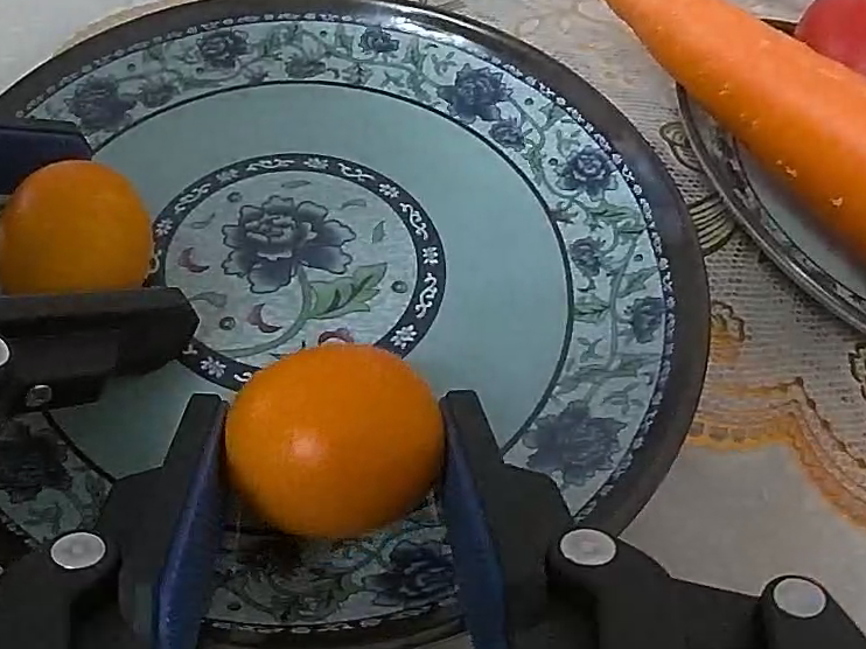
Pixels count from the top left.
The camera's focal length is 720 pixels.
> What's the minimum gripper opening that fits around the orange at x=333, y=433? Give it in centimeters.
Side to side, the width of the orange at x=333, y=433 is about 3.3 cm.
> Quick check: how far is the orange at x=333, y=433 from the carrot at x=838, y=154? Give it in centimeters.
Taking depth into account, the orange at x=333, y=433 and the carrot at x=838, y=154 are 13.3 cm apart.
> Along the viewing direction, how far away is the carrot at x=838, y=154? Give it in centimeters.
The camera is separated from the carrot at x=838, y=154 by 13.8 cm.
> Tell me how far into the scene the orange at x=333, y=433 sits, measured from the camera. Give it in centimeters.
Measured from the camera, the orange at x=333, y=433 is 10.0 cm away.
